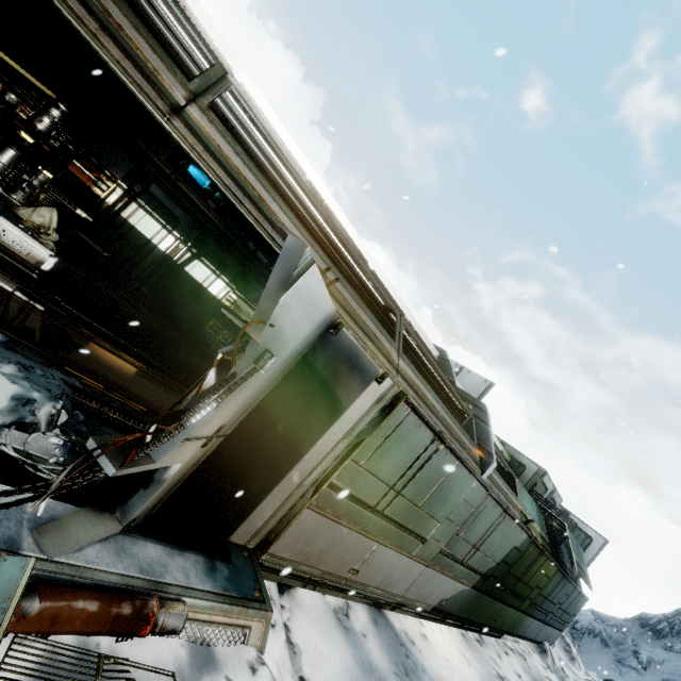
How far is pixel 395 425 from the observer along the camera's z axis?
4.38 m

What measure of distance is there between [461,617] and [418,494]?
5.37 metres

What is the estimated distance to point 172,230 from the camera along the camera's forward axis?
9742 mm

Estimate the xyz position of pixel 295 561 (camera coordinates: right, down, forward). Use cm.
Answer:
(-59, 286, 442)

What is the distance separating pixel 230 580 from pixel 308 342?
258 cm

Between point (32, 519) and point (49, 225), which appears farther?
point (49, 225)

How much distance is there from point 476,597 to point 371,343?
304 inches

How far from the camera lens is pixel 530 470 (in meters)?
12.7

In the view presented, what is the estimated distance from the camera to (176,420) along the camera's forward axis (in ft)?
7.88

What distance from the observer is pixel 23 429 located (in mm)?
3008

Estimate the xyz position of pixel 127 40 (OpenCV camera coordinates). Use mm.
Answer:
(-1462, -2053, 2334)

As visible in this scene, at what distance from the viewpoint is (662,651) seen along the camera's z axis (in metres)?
23.8

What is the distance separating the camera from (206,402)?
2.69 meters

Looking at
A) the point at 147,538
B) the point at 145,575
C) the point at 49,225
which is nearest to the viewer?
the point at 145,575

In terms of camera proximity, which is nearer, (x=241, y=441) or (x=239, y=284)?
(x=241, y=441)

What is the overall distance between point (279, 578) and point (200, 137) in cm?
498

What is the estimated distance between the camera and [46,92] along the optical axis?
7285mm

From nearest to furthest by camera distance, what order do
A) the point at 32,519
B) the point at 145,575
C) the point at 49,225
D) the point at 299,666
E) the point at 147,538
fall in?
1. the point at 32,519
2. the point at 145,575
3. the point at 147,538
4. the point at 299,666
5. the point at 49,225

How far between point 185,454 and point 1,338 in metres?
3.51

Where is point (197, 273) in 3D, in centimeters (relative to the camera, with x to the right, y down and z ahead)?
(-440, -204, 1046)

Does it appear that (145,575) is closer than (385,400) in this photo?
Yes

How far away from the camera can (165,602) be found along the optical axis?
2.71m

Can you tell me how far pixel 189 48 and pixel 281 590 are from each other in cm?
619
